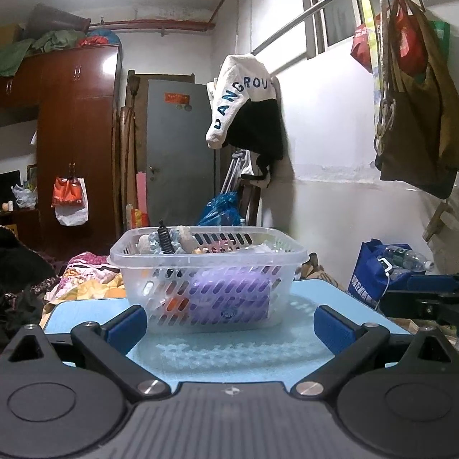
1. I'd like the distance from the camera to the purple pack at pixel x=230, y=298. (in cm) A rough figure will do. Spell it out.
thirty-seven centimetres
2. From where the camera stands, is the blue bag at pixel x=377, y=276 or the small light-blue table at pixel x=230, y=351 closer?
the small light-blue table
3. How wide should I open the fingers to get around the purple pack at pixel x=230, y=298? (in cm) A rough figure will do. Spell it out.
twelve centimetres
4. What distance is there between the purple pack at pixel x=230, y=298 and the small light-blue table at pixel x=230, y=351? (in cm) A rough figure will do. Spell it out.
eight centimetres
